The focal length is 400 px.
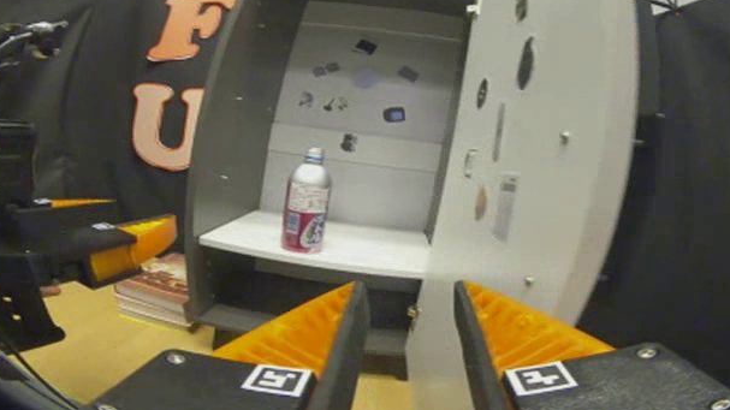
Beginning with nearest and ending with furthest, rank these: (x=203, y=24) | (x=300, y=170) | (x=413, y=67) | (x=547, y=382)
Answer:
(x=547, y=382)
(x=300, y=170)
(x=413, y=67)
(x=203, y=24)

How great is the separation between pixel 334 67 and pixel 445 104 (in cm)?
12.1

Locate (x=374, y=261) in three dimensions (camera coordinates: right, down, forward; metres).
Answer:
(0.006, 0.048, 0.280)

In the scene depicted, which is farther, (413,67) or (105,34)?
(105,34)

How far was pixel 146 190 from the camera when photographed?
59.9cm

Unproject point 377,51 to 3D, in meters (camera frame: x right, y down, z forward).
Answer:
(0.010, -0.176, 0.360)

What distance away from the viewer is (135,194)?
1.984ft

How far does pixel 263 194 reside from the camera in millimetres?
393

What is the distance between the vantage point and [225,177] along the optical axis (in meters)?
0.302

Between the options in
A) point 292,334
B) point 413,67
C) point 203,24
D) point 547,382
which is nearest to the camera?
point 547,382

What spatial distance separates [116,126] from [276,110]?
0.429m

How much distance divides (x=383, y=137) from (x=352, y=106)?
4.7 cm

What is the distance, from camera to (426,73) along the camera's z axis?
359mm

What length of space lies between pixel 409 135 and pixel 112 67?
585 mm

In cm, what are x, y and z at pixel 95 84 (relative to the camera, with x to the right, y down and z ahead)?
(-51.2, -21.8, 55.1)

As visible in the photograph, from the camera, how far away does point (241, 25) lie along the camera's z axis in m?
0.243

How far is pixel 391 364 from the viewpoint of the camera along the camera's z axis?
373mm

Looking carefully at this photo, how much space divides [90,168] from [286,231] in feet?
1.841

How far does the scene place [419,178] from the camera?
0.376m

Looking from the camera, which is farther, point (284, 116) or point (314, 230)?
point (284, 116)

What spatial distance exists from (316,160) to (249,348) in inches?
7.41

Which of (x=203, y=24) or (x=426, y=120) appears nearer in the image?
(x=426, y=120)

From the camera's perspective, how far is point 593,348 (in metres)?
0.071
